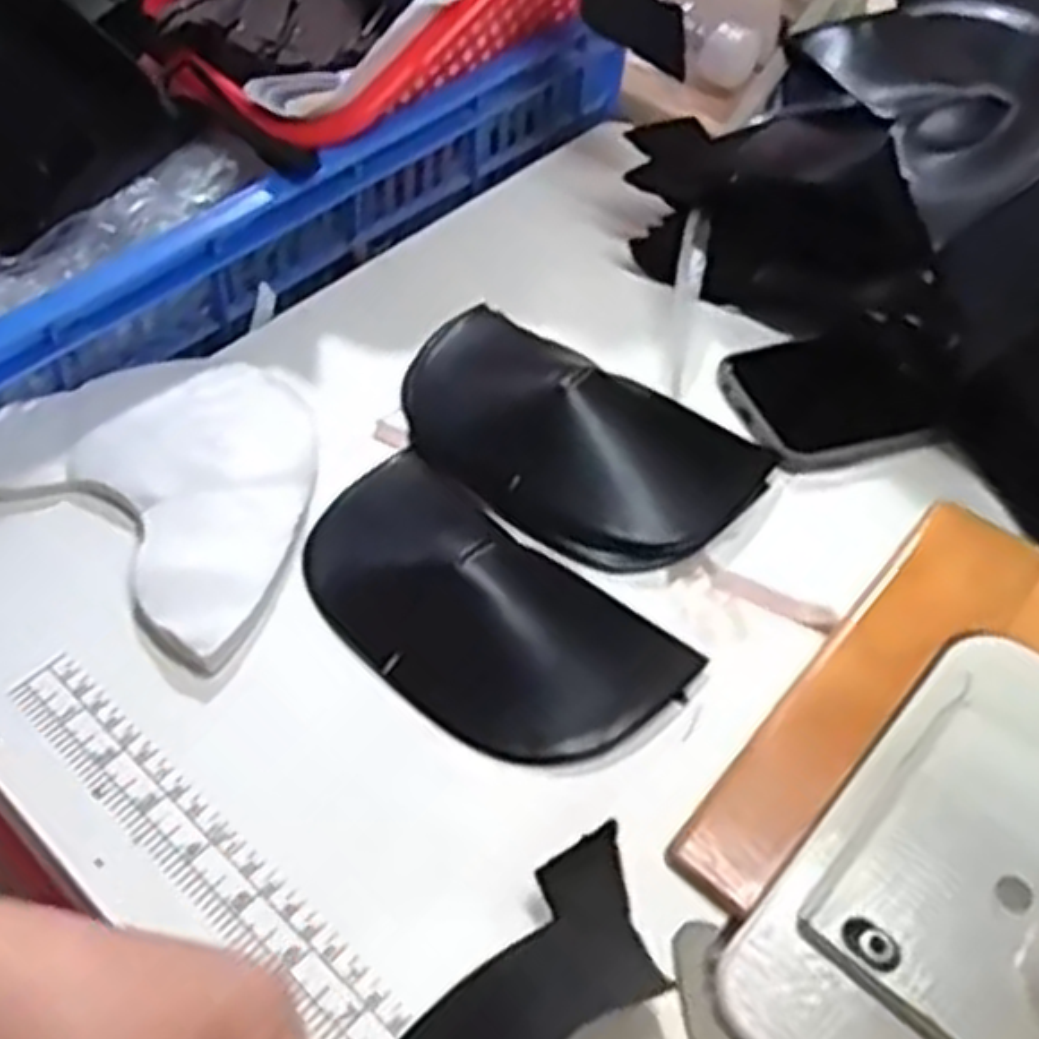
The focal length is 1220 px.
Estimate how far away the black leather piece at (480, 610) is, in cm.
48.3
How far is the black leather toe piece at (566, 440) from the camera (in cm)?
54.6
